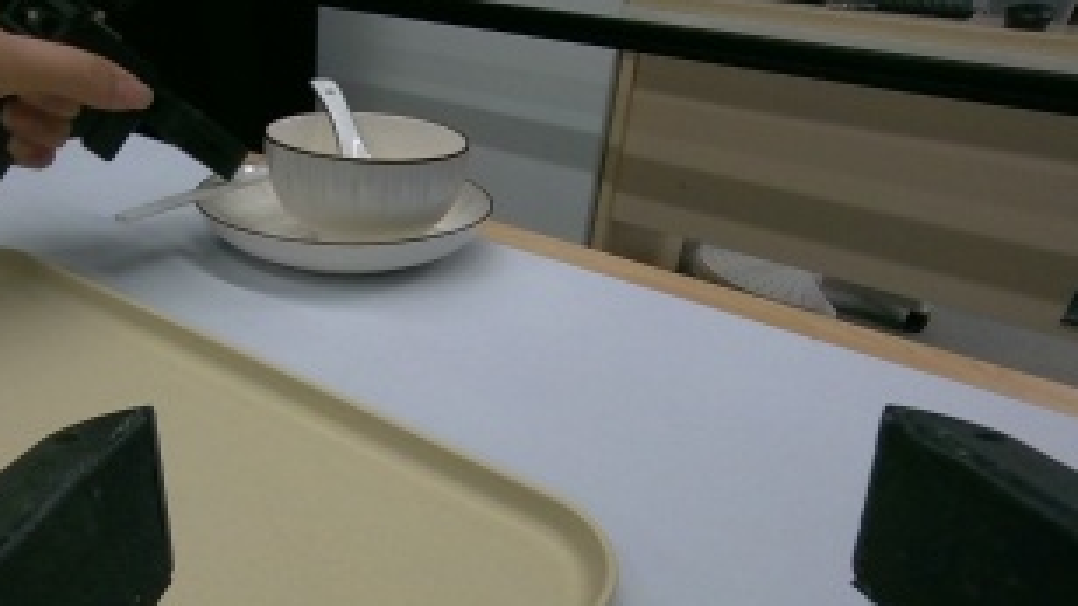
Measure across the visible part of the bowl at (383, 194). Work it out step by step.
True span ≈ 10.3 cm
Edges: (271, 175), (463, 175)
Apparent span = 463 − 271 = 192 px
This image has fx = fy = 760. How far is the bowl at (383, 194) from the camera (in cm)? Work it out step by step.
Depth = focal length × true span ÷ apparent span = 760 × 10.3 ÷ 192 = 40.8 cm
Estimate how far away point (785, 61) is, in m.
1.016
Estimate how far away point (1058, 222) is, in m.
1.131
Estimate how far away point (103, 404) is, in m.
0.298
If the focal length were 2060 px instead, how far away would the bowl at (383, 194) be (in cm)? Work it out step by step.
Depth = focal length × true span ÷ apparent span = 2060 × 10.3 ÷ 192 = 110.5 cm
